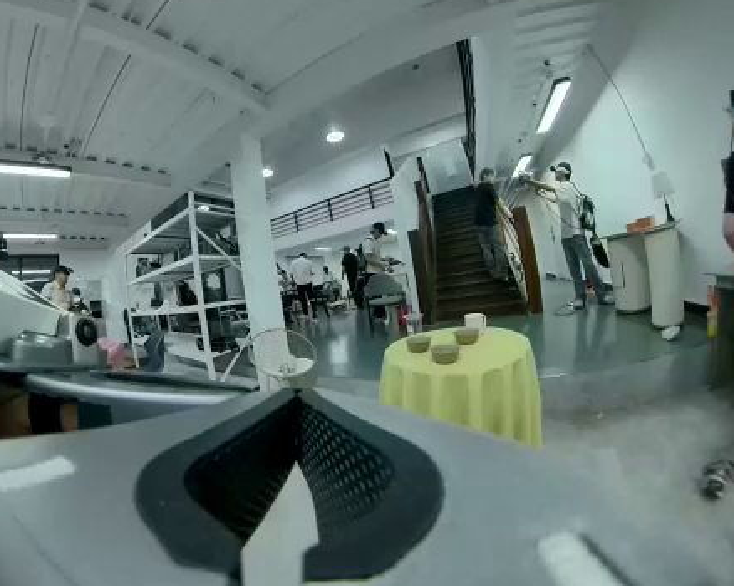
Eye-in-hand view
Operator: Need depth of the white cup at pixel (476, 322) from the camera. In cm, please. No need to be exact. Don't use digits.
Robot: One hundred eighteen centimetres
